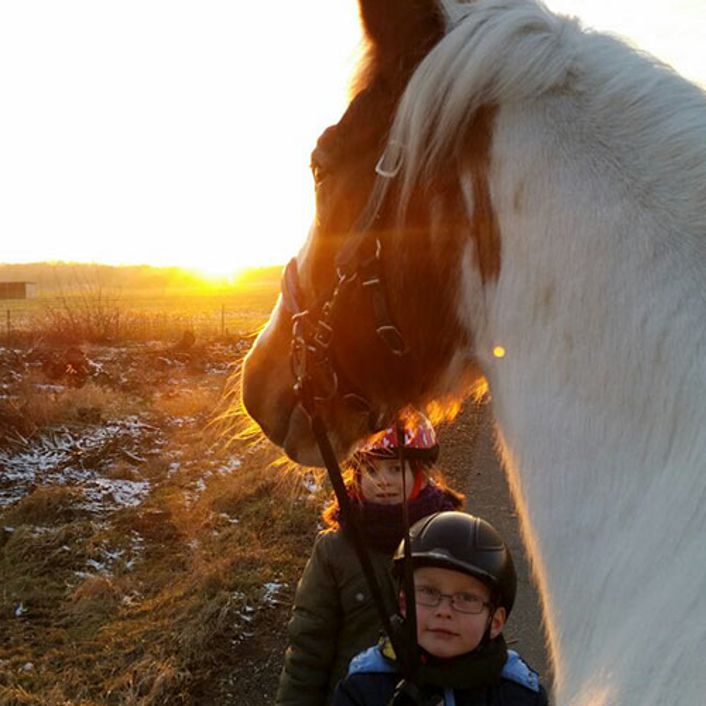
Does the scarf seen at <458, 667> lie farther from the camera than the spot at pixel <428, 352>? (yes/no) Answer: yes
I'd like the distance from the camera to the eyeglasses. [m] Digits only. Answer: 1.86
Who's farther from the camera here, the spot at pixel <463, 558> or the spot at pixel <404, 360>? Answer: spot at pixel <463, 558>
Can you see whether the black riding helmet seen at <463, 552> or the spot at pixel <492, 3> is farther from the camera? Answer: black riding helmet seen at <463, 552>
